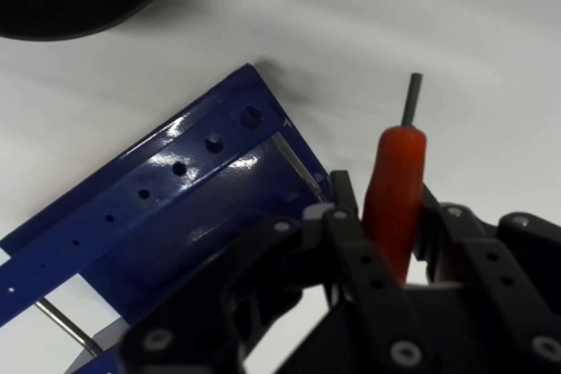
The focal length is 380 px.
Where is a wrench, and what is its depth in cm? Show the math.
Location: (397, 176)
Edges: (373, 172), (423, 181)
Span in the image = sqrt((423 - 373)^2 + (181 - 172)^2) = 51 px
Actual span: about 1.9 cm
Distance from the camera = focal length * actual span / span in the image = 380 * 1.9 / 51 = 14.2 cm
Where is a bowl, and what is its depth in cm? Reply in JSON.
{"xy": [58, 32], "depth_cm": 20.4}
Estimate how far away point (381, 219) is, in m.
0.142
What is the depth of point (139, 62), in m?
0.261
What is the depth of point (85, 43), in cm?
25.7
